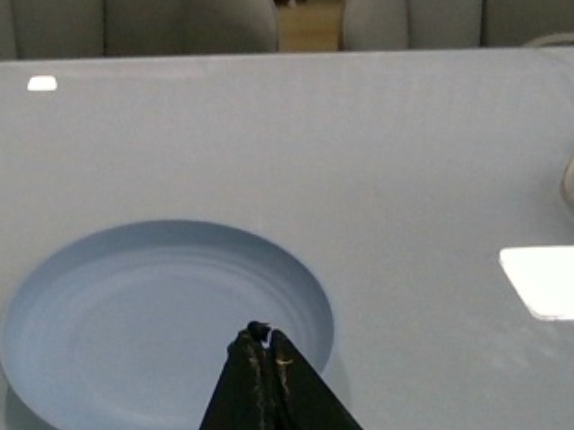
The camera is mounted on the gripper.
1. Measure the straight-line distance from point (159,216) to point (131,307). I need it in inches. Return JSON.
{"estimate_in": 4.3}
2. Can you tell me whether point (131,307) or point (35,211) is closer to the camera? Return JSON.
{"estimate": "point (131,307)"}
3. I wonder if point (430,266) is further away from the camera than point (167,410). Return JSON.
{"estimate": true}
